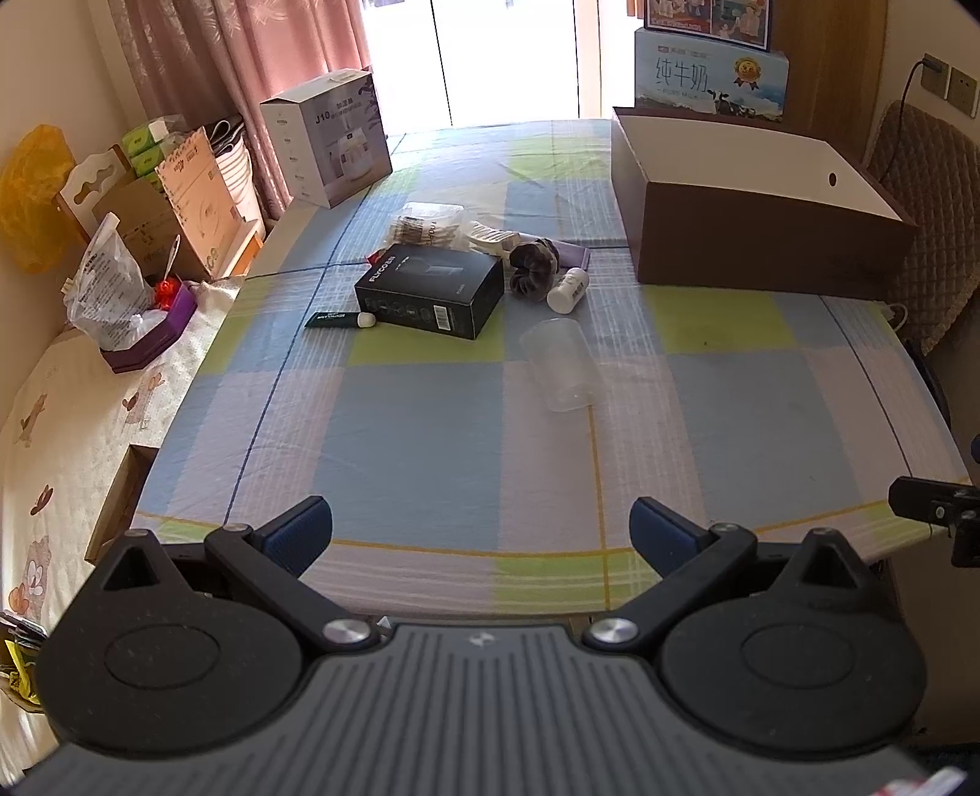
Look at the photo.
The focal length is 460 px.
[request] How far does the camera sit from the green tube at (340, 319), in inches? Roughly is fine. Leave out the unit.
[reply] 18
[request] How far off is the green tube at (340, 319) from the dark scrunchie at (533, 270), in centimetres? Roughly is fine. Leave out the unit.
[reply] 20
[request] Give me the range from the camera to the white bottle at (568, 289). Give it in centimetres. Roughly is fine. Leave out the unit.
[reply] 42
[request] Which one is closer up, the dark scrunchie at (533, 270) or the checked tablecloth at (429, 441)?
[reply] checked tablecloth
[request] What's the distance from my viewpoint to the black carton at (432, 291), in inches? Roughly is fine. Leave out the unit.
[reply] 16
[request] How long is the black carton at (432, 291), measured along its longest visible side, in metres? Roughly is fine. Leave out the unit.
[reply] 0.14
